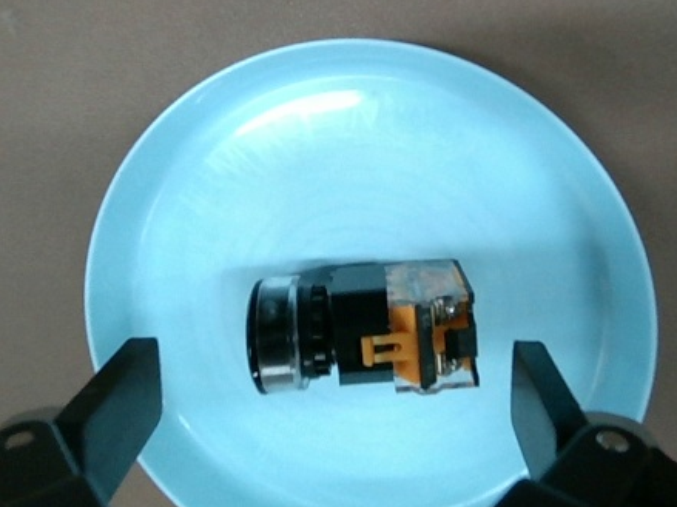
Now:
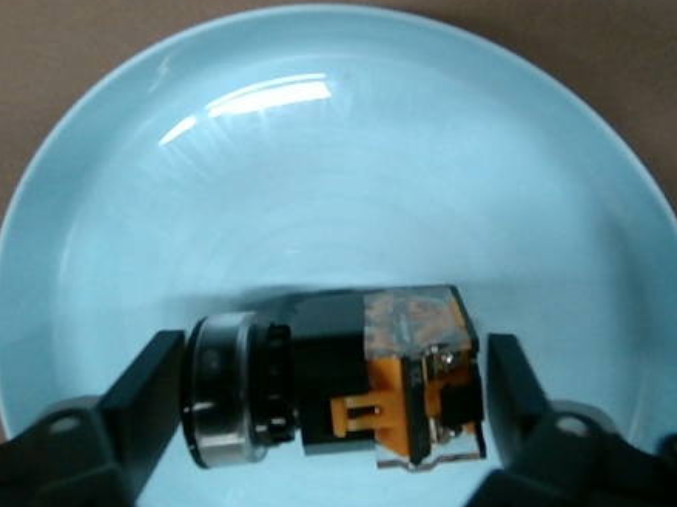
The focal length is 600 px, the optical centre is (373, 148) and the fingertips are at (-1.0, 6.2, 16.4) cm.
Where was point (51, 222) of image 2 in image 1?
[134, 208]
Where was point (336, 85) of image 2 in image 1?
[365, 99]
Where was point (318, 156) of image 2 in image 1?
[349, 155]
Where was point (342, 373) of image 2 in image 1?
[370, 319]
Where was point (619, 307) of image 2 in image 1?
[585, 277]
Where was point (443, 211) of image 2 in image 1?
[447, 199]
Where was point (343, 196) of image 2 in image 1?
[368, 187]
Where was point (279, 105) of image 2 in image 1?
[319, 115]
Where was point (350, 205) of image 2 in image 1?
[374, 194]
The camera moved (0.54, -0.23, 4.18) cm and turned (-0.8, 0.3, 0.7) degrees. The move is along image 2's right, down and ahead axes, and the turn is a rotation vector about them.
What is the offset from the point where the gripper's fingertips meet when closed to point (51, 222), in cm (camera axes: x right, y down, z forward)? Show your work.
In image 1: (134, 208)
Lens distortion: small
Corrected for the turn = (134, 208) rotated by (0.8, -0.3, -0.7) degrees = (131, 203)
Shift in x = 131 − 51 = 80 px
Pixels from centre = 131 − 373 = -242 px
Depth = (focal length × move right − pixels from centre × move ahead) / shift = (600 × 0.54 − (-242) × 4.18) / 80 = (324 − (-1011.56)) / 80 = 1335.56 / 80 = 16.7 cm
Right of the camera = (x − centre x) × depth / focal length = (51 − 373) × 16.7 / 600 = -9.0 cm
Down from the camera = (y − centre y) × depth / focal length = (222 − 148) × 16.7 / 600 = 2.1 cm
Offset = (right, down, depth) − fingertips = (-9.0, 2.1, 16.7) − (-1.0, 6.2, 16.4) = (-8.0, -4.1, 0.3) cm
Between the fingers? no
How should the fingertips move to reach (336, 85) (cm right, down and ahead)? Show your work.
In image 1: (365, 99)
Lens distortion: small
Corrected for the turn = (365, 99) rotated by (0.8, -0.3, -0.7) degrees = (361, 91)
Shift in x = 361 − 336 = 25 px
Pixels from centre = 361 − 373 = -12 px
Depth = (focal length × move right − pixels from centre × move ahead) / shift = (600 × 0.54 − (-12) × 4.18) / 25 = (324 − (-50.16)) / 25 = 374.16 / 25 = 15.0 cm
Right of the camera = (x − centre x) × depth / focal length = (336 − 373) × 15.0 / 600 = -0.9 cm
Down from the camera = (y − centre y) × depth / focal length = (85 − 148) × 15.0 / 600 = -1.6 cm
Offset = (right, down, depth) − fingertips = (-0.9, -1.6, 15.0) − (-1.0, 6.2, 16.4) = (0.1, -7.8, -1.4) cm
Between the fingers? no
